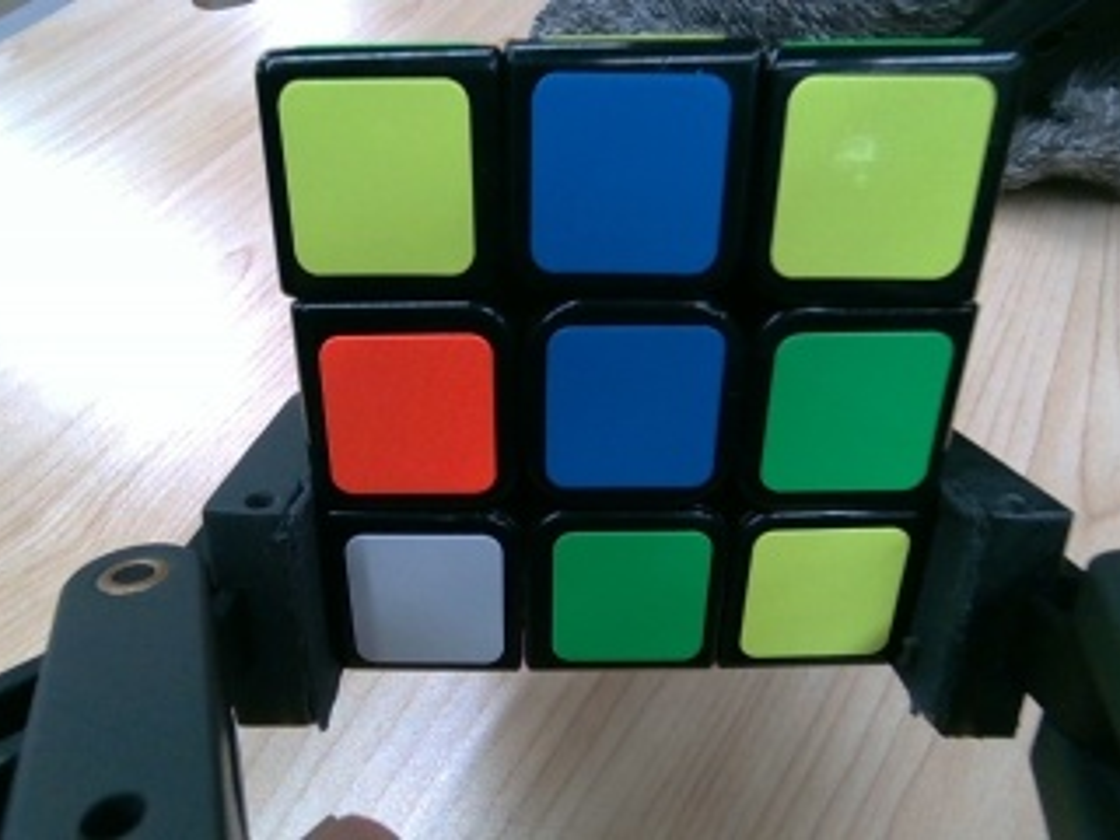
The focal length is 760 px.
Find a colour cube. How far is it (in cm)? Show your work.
Location: (635, 239)
Endpoints: (299, 353), (964, 353)
Apparent size = 964 - 299 = 665 px
True size ≈ 6.4 cm
Distance from the camera = focal length * true size / apparent size = 760 * 6.4 / 665 = 7.3 cm
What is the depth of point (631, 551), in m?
0.08
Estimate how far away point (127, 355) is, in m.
0.21
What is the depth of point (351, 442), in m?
0.08
